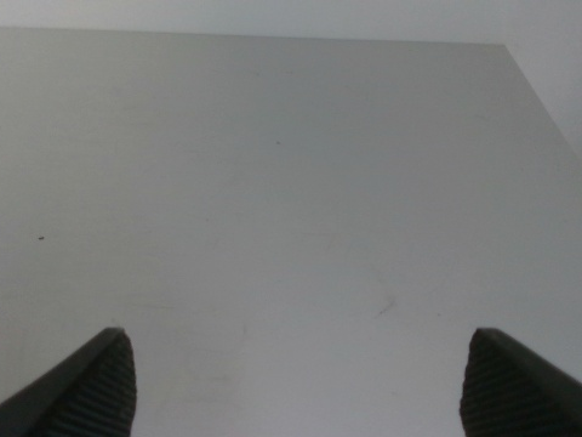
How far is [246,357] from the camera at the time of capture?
28.4cm

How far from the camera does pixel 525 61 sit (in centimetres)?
60.5

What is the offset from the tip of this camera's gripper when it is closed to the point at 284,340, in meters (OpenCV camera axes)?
(-0.006, 0.034, 0.175)

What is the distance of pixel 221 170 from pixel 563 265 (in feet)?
0.78

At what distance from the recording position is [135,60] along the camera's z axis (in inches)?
21.55

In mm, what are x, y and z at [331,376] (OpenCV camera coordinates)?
(20, 80, 278)

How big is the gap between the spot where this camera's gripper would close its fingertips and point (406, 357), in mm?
184

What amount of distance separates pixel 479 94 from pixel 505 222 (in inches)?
7.33

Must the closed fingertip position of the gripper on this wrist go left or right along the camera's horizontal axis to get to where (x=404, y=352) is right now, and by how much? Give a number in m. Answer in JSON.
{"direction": "right", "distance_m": 0.057}

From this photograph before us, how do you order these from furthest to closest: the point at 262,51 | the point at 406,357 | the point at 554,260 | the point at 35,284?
the point at 262,51, the point at 554,260, the point at 35,284, the point at 406,357

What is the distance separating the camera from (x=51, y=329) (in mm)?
293

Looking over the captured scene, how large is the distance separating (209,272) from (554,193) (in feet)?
0.83

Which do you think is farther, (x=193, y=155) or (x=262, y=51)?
(x=262, y=51)

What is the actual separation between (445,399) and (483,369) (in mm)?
176

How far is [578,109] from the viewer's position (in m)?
0.64

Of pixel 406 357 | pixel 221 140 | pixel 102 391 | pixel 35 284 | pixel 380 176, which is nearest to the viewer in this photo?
pixel 102 391

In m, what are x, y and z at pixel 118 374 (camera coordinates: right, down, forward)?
(-0.033, 0.030, 0.106)

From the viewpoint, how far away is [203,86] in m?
0.51

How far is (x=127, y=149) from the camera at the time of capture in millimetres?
425

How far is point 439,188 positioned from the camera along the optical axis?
15.79 inches

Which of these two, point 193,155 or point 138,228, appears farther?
point 193,155

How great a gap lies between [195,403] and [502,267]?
0.659ft

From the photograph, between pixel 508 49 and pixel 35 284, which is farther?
pixel 508 49

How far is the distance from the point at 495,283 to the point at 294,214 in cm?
13.3

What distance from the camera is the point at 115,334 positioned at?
10.9cm

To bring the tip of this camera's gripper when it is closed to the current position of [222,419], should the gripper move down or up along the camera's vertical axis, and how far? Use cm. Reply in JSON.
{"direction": "down", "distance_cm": 6.3}

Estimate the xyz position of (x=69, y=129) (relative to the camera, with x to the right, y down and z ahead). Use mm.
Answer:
(-181, -73, 445)
